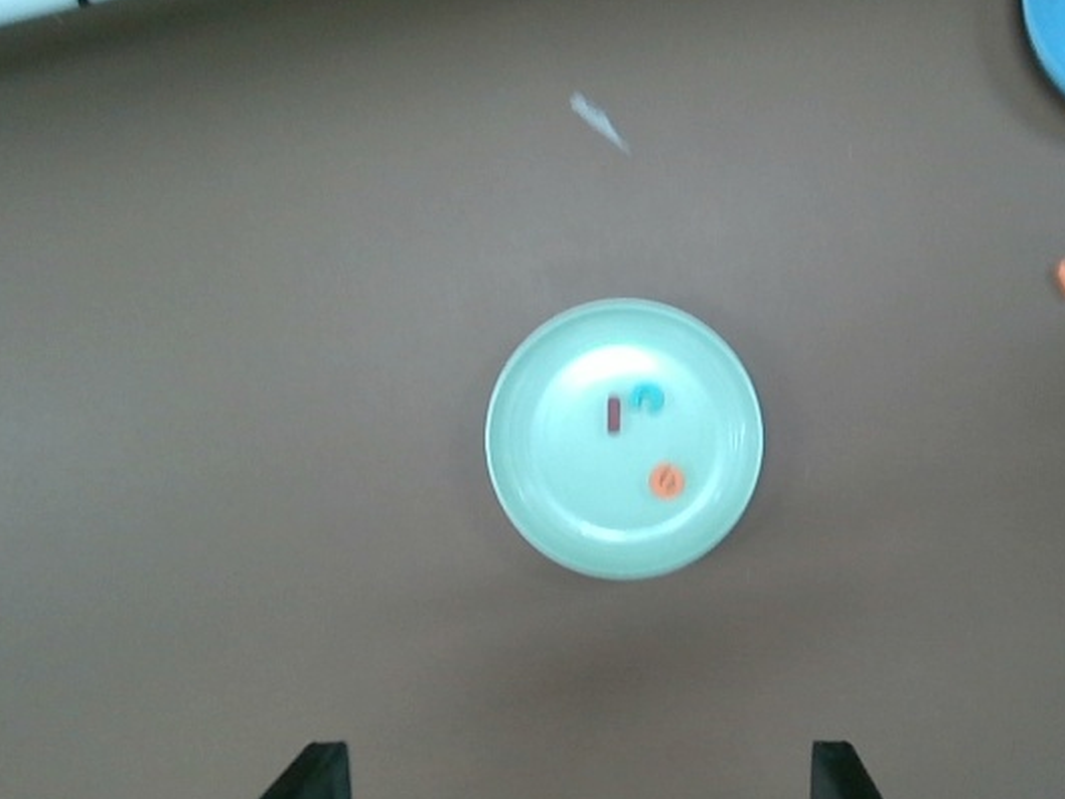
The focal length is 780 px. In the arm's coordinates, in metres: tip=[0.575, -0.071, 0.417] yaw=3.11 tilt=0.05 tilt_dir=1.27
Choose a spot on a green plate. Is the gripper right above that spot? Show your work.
Green plate: pixel (623, 413)
Going straight down, the gripper lands at: (626, 473)
Offset right in the picture ≈ -0.001 m
Offset up in the picture ≈ 0.044 m
Picture right, in the arm's axes = (cos(yaw), sin(yaw)) = (cos(3.11), sin(3.11)) = (-1.000, 0.032)
Picture up, in the arm's axes = (-sin(yaw), cos(yaw)) = (-0.032, -1.000)
Move = offset right × picture right + offset up × picture up = -0.001 × (-1.000, 0.032) + 0.044 × (-0.032, -1.000) = (0.000, -0.044) m
Goal = tip + move = (0.575, -0.071) + (0.000, -0.044) = (0.575, -0.115) m
Distance to move = √(0.000² + (-0.044)²) = 0.044 m
Lined up (within 0.02 m)? 0.044 ≥ 0.02, so no
